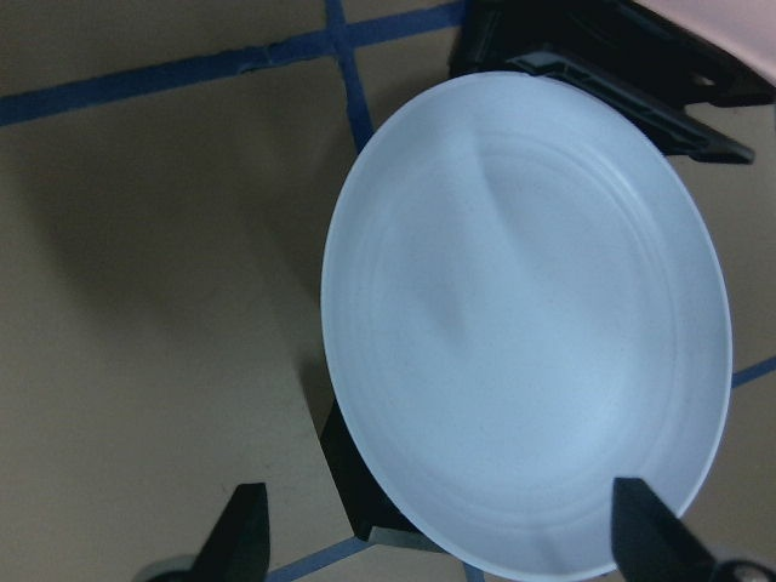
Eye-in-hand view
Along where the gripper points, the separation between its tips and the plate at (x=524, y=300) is 10 cm.
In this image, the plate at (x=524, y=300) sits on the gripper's right.
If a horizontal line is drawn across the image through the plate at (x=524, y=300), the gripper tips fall below it.
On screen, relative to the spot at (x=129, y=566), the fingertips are higher.
